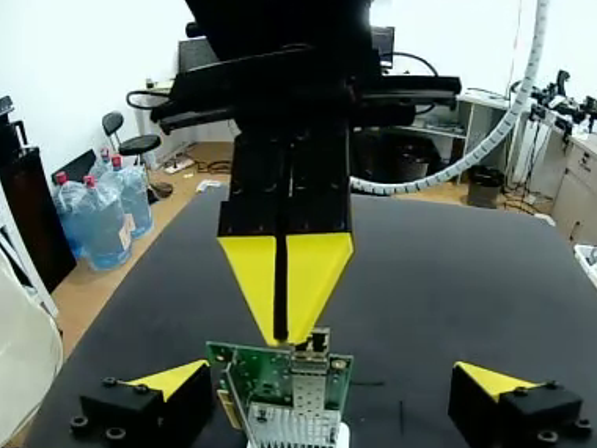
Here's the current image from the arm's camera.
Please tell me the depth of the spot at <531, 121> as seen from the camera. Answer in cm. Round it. Close to 188 centimetres.
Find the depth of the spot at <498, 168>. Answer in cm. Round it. It's about 228 centimetres away.
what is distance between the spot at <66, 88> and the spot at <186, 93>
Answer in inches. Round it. 91 inches or so.
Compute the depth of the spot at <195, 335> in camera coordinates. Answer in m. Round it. Close to 0.32 metres.
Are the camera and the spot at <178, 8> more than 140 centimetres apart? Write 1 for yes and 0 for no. 1
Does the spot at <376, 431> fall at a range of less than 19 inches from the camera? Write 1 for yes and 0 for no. 1
